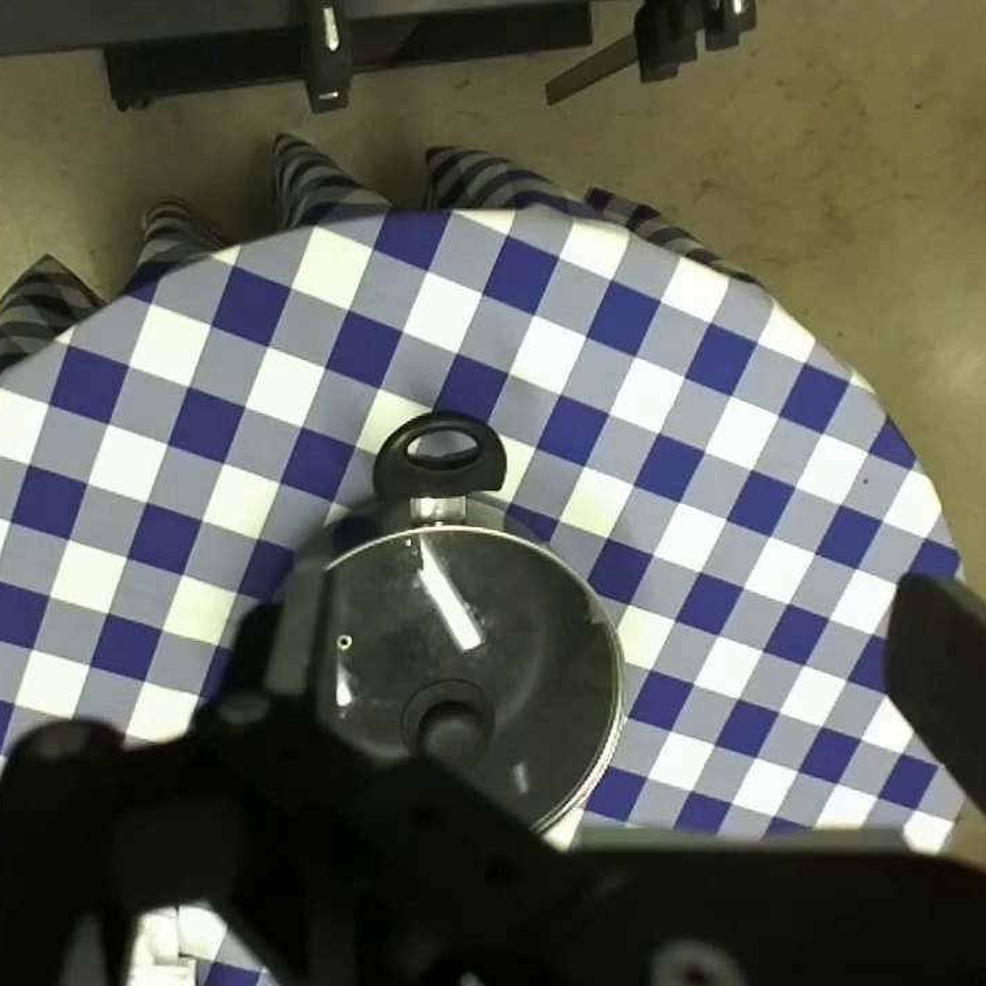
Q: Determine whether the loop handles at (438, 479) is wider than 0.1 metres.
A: no
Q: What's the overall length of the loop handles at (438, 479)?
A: 0.08 metres
